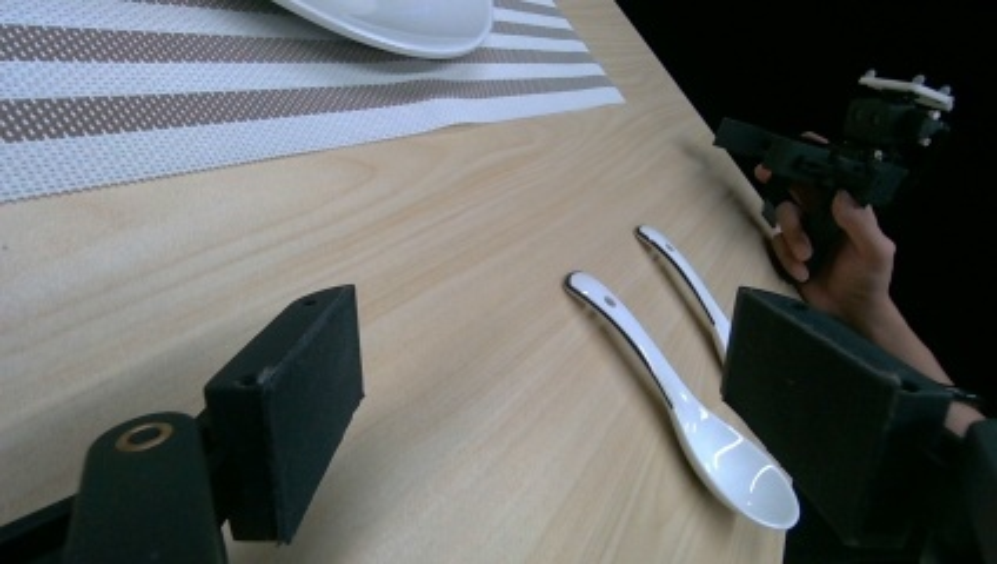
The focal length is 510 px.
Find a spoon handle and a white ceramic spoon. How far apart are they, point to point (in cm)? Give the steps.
Spoon handle: at (584, 285), depth ≈ 22.2 cm
White ceramic spoon: at (741, 475), depth ≈ 20.9 cm
Difference in the image plane ≈ 10.1 cm
Depth difference = 22.2 - 20.9 = 1.3 cm
Straight-line distance = sqrt(difference in the image plane^2 + depth difference^2) = sqrt(10.1^2 + 1.3^2) = 10.2 cm
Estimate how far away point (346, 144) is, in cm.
18.0
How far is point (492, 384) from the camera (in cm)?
17.0
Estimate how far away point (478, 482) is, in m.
0.148
